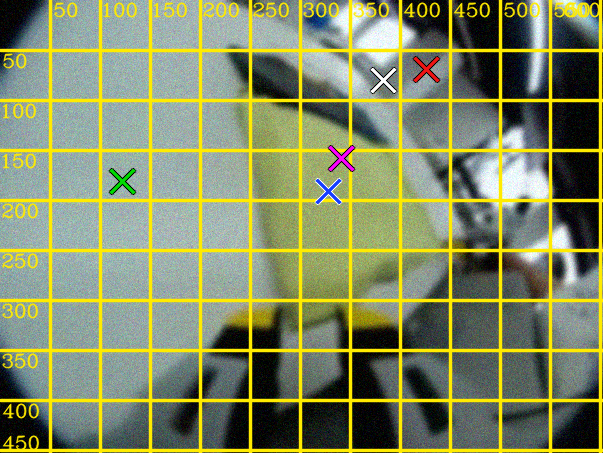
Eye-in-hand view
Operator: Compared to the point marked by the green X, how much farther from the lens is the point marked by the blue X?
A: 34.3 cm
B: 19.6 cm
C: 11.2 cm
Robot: C
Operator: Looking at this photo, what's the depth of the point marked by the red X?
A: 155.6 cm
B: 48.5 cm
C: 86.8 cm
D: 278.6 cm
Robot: D
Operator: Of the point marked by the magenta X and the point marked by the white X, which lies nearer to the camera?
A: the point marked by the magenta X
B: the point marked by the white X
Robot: A
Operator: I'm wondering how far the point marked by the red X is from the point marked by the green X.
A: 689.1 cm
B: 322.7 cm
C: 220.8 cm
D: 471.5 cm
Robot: D
